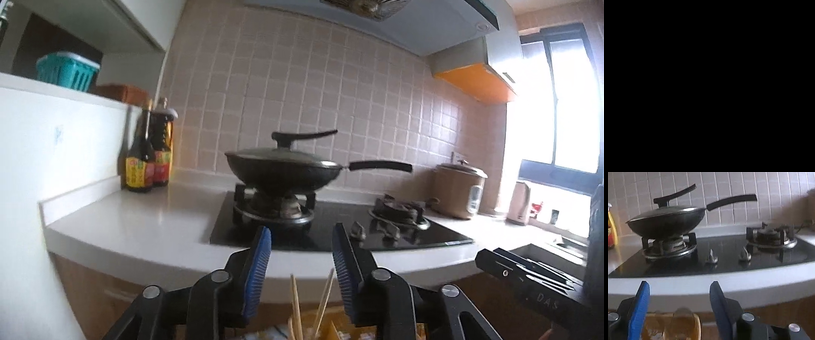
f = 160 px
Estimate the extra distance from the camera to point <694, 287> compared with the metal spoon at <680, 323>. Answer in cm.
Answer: 15.0 centimeters
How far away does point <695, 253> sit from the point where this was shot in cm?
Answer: 57.5 centimeters
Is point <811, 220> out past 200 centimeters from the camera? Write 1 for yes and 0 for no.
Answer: 0
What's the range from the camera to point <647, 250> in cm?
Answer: 63.0 centimeters
